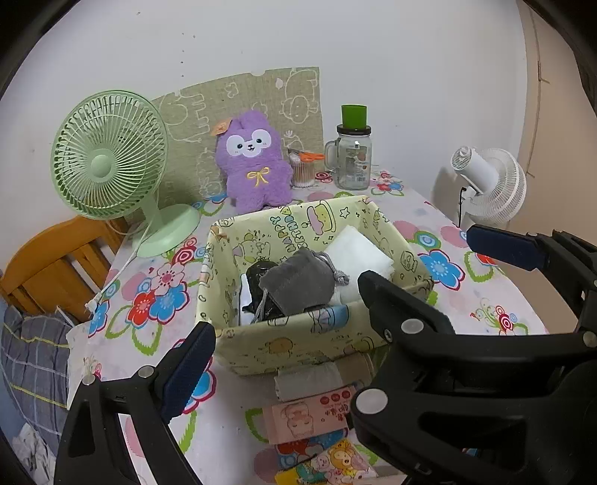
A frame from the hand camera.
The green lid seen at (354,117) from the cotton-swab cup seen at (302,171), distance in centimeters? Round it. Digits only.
17
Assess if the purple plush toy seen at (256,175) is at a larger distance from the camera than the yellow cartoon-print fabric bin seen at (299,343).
Yes
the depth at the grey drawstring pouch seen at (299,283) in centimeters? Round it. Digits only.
21
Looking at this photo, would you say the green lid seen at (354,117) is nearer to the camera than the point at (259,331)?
No
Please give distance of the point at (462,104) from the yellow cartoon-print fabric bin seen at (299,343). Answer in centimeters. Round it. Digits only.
90
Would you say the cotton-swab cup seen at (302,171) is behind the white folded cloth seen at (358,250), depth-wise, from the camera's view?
Yes
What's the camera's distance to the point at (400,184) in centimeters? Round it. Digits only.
50
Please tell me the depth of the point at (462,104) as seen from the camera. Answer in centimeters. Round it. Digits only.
51
